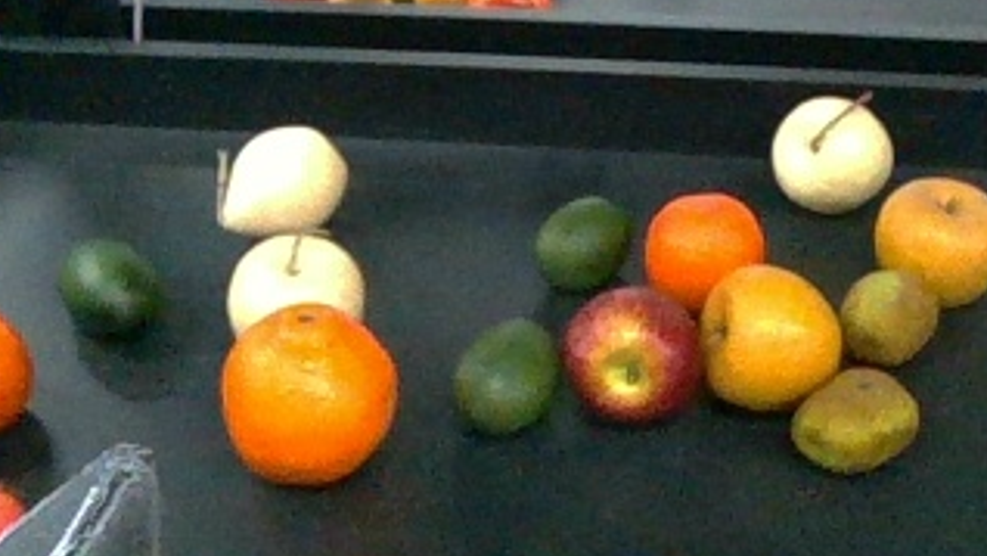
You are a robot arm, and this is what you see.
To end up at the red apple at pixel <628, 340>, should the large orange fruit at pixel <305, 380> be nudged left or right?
Right.
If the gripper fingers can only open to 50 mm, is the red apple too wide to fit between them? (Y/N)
Y.
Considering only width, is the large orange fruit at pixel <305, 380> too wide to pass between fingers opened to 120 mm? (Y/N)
N.
